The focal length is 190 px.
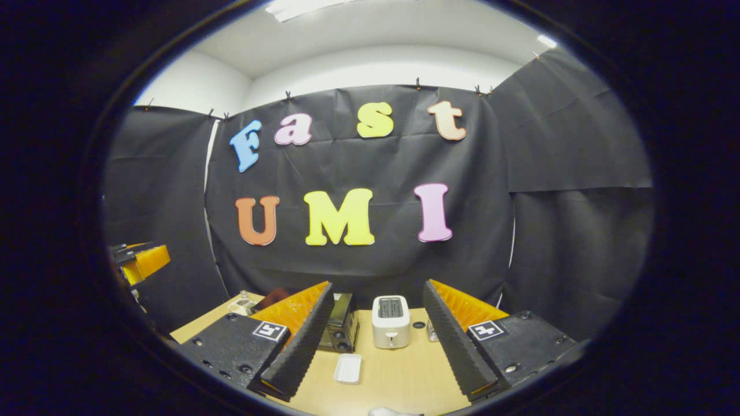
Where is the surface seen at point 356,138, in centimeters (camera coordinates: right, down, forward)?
(-7.4, -43.1, 88.5)

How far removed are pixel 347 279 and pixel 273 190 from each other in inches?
25.50

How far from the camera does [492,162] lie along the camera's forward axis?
0.777 m

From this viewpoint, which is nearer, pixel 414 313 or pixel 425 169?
pixel 414 313

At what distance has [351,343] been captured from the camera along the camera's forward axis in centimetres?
44.9

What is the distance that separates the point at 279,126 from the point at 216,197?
600 mm

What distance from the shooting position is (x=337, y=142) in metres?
0.896

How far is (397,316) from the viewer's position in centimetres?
50.7

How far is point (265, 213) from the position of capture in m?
0.847

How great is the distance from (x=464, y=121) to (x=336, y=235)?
3.223 ft

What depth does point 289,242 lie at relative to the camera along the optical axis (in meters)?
0.870

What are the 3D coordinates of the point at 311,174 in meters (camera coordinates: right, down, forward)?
(-0.308, -0.225, 0.899)

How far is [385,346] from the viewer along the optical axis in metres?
0.466

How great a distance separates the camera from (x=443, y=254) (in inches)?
32.22

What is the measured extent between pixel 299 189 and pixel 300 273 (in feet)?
1.614

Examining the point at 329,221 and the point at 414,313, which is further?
the point at 329,221
